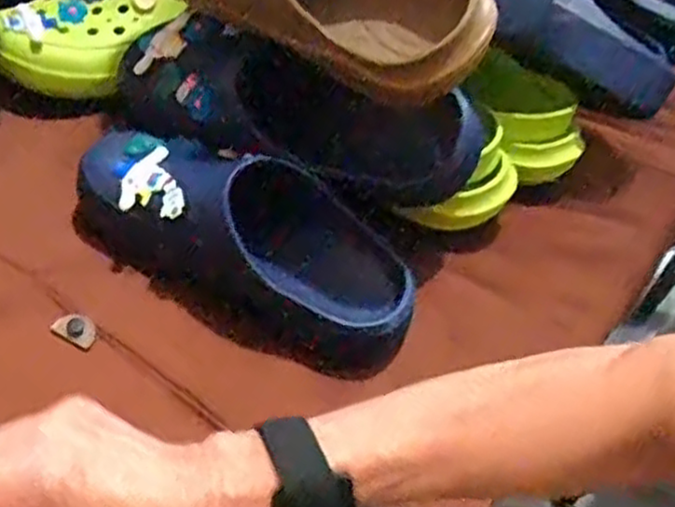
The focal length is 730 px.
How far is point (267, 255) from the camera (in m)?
0.472
